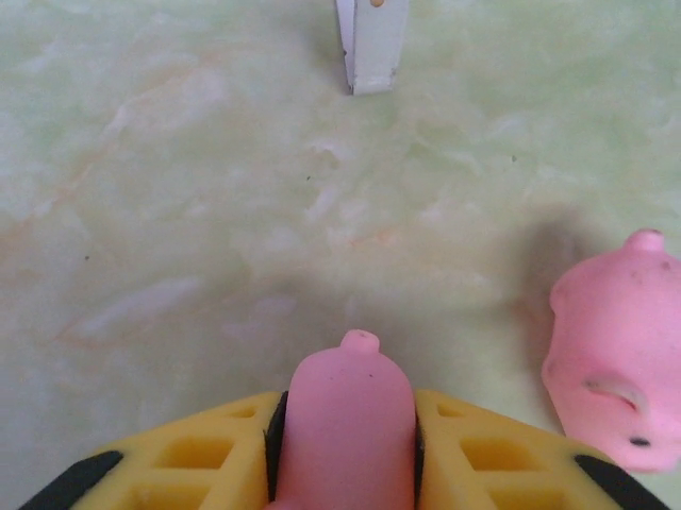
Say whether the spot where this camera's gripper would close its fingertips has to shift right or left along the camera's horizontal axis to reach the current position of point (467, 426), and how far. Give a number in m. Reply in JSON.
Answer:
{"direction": "right", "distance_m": 0.021}

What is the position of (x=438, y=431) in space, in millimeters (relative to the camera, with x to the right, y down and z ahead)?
(16, 30, 70)

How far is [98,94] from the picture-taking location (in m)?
0.119

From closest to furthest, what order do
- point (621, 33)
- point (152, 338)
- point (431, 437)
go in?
point (431, 437) → point (152, 338) → point (621, 33)

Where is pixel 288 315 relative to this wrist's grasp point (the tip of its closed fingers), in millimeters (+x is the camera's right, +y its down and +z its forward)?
(-14, -15, 9)

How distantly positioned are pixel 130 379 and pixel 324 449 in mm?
55

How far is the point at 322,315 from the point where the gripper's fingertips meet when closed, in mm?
18

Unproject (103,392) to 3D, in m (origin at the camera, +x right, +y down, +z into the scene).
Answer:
(-0.057, 0.033, 0.099)

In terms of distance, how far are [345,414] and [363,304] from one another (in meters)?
0.035

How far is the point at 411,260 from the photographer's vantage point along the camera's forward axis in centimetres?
10.9

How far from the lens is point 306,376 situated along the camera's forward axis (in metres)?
0.082

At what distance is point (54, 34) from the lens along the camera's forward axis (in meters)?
0.124

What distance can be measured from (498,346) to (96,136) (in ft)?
0.400

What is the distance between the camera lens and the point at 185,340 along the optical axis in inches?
4.04

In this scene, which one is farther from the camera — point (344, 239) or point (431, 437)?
point (344, 239)

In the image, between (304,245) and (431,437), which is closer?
(431,437)

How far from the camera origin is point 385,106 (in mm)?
120

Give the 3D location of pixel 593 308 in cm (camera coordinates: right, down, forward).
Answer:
(5.0, 1.1, 8.2)

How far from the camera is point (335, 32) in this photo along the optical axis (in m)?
0.126

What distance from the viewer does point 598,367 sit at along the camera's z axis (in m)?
0.079

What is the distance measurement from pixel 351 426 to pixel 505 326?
52mm

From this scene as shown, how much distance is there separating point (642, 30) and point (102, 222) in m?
0.169

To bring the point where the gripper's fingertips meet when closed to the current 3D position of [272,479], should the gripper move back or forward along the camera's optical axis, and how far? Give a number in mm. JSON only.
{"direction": "back", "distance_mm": 20}

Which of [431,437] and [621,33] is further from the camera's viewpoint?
[621,33]

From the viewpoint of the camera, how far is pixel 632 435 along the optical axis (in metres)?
0.075

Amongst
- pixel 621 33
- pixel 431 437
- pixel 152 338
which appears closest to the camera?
pixel 431 437

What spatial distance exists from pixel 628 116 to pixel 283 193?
0.103 metres
